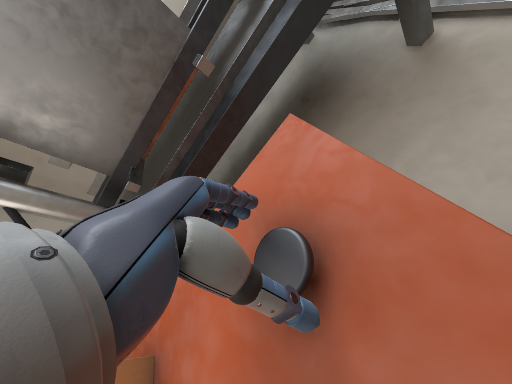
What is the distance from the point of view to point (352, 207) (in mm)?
148

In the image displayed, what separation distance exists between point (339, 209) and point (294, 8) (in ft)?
3.310

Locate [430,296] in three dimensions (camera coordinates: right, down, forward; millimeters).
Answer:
(91, 55, 102)

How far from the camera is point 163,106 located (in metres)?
0.949

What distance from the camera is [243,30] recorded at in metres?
1.033

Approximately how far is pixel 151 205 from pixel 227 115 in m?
0.949

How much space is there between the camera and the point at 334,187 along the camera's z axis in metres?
0.165

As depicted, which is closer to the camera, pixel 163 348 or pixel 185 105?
pixel 163 348

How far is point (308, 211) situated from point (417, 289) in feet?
0.285

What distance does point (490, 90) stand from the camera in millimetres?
832

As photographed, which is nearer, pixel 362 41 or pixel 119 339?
pixel 119 339

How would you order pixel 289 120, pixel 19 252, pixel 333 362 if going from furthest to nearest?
pixel 289 120 > pixel 333 362 > pixel 19 252

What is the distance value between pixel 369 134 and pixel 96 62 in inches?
54.60

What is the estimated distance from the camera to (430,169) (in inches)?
34.64

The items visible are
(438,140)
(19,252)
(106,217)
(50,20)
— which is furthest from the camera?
(438,140)

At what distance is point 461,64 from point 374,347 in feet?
4.696

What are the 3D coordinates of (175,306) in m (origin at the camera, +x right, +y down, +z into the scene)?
(-0.112, 0.159, 0.271)

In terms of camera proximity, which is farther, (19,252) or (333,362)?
(333,362)

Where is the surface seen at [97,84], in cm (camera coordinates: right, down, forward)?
(-69.0, -46.8, 85.1)

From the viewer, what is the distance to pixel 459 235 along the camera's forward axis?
0.338ft

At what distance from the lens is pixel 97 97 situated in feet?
2.873

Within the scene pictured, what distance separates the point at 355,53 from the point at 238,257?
1904 mm

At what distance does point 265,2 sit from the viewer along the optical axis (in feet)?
3.086
